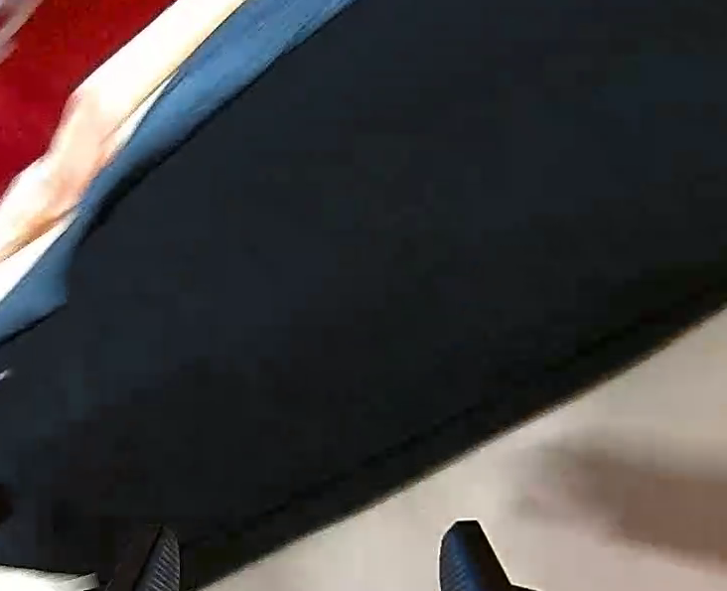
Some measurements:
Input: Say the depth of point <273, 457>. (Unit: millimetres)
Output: It's about 211mm away.
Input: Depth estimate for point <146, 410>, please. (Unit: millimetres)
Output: Maybe 254mm.
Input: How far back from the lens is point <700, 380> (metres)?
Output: 0.13m.
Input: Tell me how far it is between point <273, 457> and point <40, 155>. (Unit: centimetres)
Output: Roughly 31cm.
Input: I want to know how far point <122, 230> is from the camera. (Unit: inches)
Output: That's 11in.
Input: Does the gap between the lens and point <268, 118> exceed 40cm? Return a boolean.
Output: false
